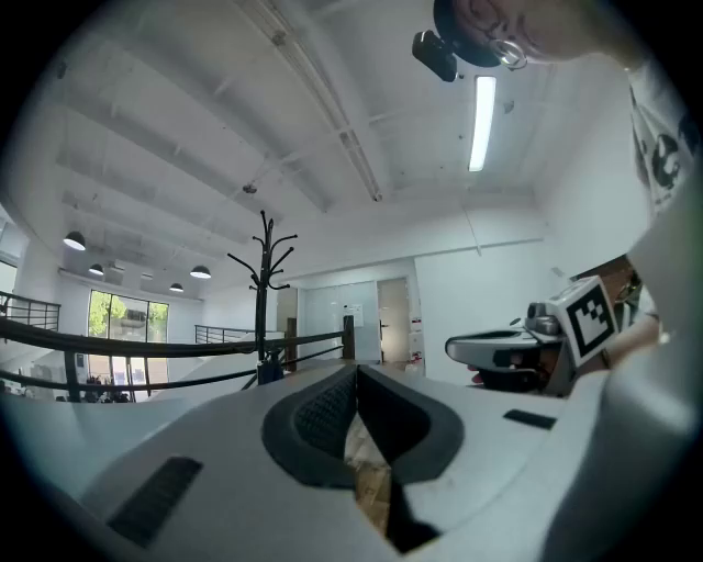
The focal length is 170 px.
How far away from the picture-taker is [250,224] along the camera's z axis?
3.916 meters

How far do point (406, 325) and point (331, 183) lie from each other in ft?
13.520

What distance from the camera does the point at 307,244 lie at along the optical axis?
362.8cm

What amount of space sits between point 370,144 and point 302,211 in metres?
2.269

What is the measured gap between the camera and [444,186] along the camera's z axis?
8.755 ft

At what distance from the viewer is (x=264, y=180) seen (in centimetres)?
266.6

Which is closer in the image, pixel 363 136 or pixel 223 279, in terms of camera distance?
pixel 363 136

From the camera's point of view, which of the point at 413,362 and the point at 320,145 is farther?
the point at 413,362

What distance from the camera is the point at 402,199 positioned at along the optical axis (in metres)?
2.946

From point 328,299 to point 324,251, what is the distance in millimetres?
2239

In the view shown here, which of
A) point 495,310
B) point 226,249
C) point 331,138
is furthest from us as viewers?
point 226,249

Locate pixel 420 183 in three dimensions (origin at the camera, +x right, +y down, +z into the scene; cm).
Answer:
(128.1, -186.6, 277.7)

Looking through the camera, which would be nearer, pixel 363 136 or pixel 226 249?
pixel 363 136

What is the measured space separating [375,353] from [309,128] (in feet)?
17.259

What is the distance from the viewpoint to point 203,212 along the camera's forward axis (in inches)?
119.31

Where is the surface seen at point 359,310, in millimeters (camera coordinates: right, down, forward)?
(207, 865, 4951)

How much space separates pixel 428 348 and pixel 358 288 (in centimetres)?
298.0

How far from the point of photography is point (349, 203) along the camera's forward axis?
3401mm

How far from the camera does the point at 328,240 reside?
341.2cm

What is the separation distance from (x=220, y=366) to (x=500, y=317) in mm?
4118

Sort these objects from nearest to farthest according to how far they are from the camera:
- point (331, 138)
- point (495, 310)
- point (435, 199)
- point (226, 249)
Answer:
1. point (331, 138)
2. point (495, 310)
3. point (435, 199)
4. point (226, 249)

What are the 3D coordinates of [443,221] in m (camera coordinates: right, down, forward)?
(1.565, -1.049, 2.585)

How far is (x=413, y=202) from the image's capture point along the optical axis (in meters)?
2.858
